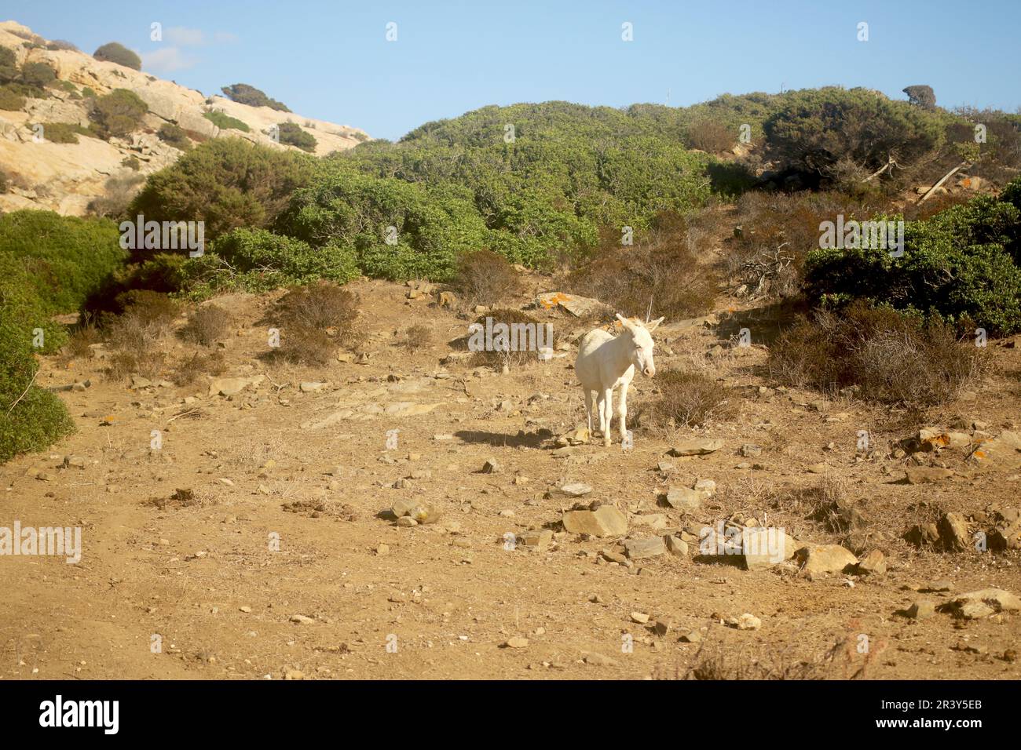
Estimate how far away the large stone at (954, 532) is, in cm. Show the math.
Opposite edges: (954, 512), (954, 551)
True span ≈ 35.2 cm
Span in the image = 551 - 512 = 39 px
Focal length ≈ 780 px
Depth = focal length · true span / span in the image = 780 · 35.2 / 39 = 704.0 cm
